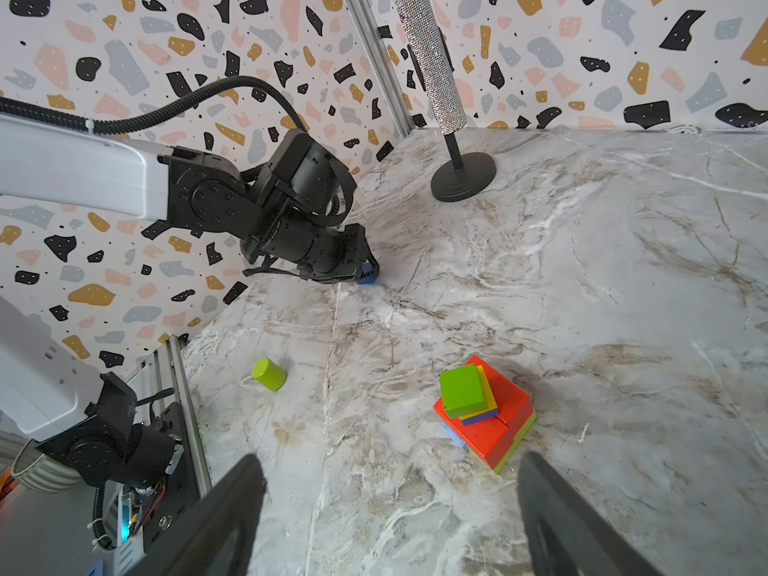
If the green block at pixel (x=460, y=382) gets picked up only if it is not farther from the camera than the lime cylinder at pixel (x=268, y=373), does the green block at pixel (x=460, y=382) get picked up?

yes

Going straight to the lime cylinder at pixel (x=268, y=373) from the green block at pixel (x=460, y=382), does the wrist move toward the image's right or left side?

left

